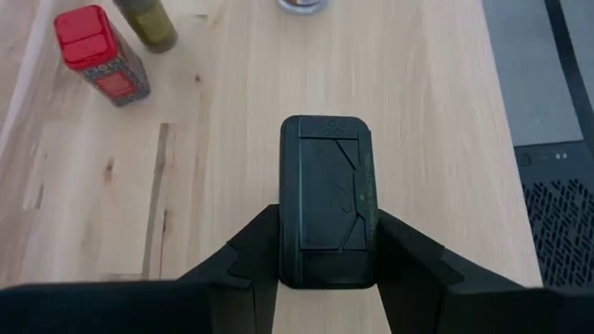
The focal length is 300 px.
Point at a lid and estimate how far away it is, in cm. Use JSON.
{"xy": [81, 24], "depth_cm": 28.6}
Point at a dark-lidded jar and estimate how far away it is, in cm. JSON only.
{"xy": [145, 18], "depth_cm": 32.2}
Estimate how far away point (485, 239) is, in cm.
17.5
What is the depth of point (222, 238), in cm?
17.2
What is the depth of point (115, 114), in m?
0.350
